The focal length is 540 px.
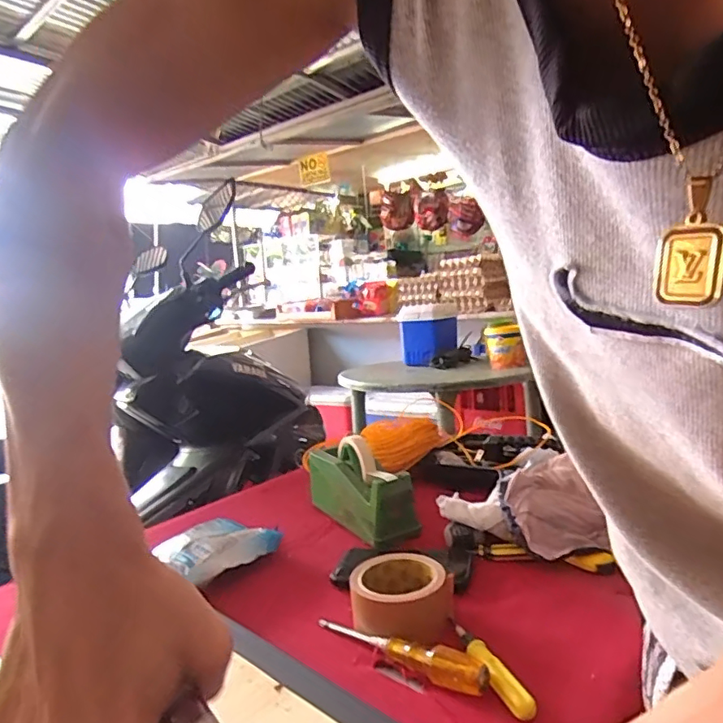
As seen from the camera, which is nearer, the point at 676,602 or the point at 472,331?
the point at 676,602

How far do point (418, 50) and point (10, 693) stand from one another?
0.304 meters

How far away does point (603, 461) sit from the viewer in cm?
29.8

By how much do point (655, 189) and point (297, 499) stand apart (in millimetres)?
927

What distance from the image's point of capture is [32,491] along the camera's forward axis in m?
0.238

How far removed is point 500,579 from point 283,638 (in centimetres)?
25.6

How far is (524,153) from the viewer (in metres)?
0.193

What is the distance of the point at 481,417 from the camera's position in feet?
8.853

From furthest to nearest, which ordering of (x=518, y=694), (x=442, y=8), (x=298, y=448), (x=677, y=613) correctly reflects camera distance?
(x=298, y=448) > (x=518, y=694) > (x=677, y=613) > (x=442, y=8)

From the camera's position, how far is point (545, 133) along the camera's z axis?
0.173 meters

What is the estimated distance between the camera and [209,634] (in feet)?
0.793

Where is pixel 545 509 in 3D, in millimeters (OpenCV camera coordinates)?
(230, 185, 676)

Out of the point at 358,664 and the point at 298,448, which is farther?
the point at 298,448

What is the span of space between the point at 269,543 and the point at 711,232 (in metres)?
0.672

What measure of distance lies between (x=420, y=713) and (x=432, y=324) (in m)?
2.265

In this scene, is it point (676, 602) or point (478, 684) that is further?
point (478, 684)

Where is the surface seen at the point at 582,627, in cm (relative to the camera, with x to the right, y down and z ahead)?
(21.9, 26.3, 53.5)

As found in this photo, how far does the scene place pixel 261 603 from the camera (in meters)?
0.614

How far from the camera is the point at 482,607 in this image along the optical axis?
58.9cm

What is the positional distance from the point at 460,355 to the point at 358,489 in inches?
69.40

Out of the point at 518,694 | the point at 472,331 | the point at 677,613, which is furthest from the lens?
the point at 472,331

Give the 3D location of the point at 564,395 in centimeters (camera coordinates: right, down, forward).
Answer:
(11.0, 1.8, 29.3)

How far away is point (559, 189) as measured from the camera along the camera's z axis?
17.9cm
